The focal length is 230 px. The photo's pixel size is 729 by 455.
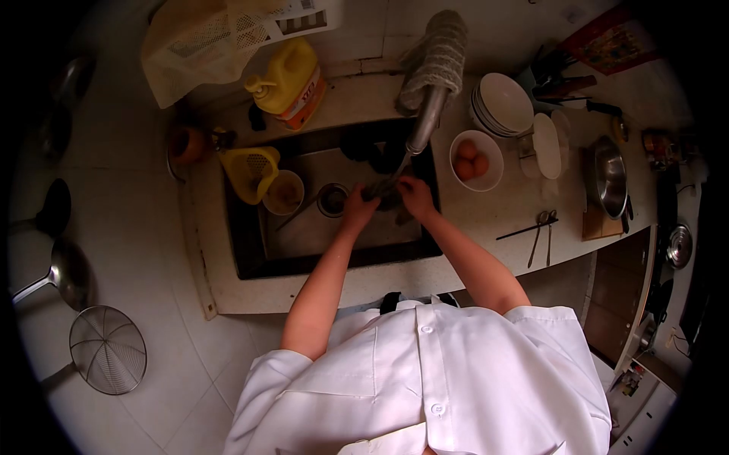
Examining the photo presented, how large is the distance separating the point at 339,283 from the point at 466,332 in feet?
0.786

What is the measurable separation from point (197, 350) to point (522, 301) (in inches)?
29.25

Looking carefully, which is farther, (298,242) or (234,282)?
(298,242)

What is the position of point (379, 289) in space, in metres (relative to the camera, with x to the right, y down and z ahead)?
(0.046, 0.132, 0.559)

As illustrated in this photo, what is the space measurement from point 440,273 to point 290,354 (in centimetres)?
41.5

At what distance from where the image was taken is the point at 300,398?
17.4 cm

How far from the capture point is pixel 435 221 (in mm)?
422

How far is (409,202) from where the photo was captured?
0.462 m

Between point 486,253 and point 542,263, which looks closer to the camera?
point 486,253

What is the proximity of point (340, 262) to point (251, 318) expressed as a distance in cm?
67.4

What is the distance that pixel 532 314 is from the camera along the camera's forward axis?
234 millimetres

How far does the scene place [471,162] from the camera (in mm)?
474

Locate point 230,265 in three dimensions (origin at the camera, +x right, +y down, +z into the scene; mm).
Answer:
(-355, 82, 560)

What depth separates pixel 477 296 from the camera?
32.9 centimetres

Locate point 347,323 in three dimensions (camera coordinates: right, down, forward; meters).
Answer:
(-0.025, 0.169, 0.425)

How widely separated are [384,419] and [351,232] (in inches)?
13.49

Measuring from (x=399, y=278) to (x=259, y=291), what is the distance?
14.37 inches

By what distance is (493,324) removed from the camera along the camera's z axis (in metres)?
0.226

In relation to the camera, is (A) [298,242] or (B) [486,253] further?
(A) [298,242]

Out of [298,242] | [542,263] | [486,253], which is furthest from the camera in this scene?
[298,242]

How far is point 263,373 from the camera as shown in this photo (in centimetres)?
22.0

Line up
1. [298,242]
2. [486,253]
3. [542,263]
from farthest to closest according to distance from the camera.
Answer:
[298,242] > [542,263] > [486,253]

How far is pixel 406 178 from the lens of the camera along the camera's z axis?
19.36 inches
